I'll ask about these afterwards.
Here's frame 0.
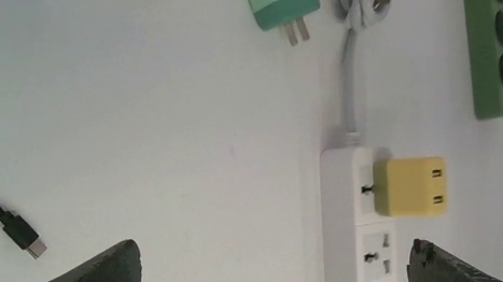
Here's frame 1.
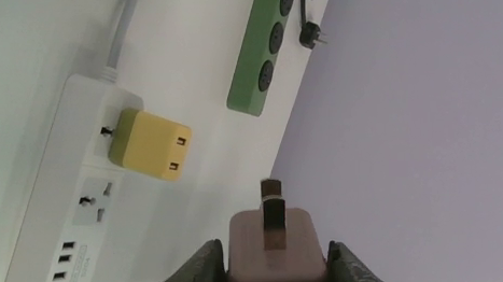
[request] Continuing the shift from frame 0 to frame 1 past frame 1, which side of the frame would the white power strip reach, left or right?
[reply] Left.
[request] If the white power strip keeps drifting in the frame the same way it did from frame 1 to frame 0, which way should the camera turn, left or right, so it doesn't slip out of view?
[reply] Right.
